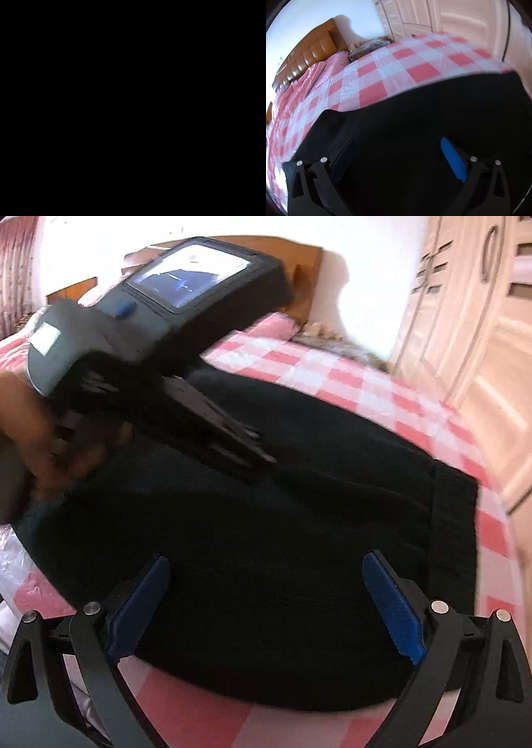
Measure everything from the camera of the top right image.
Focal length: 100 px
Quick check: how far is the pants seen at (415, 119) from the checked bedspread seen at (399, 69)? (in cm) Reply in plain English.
From the pants seen at (415, 119) to the checked bedspread seen at (399, 69) it is 15 cm.
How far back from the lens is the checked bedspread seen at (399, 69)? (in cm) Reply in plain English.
The z-distance from the camera to the checked bedspread seen at (399, 69) is 22 cm.
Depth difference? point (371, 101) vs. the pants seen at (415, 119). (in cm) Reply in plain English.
The additional distance from the camera to point (371, 101), beyond the pants seen at (415, 119), is 7 cm.
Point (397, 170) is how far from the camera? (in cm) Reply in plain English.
From the viewpoint of this photo, point (397, 170) is 9 cm away.
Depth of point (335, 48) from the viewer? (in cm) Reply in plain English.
The distance between the camera and point (335, 48) comes out to 101 cm.
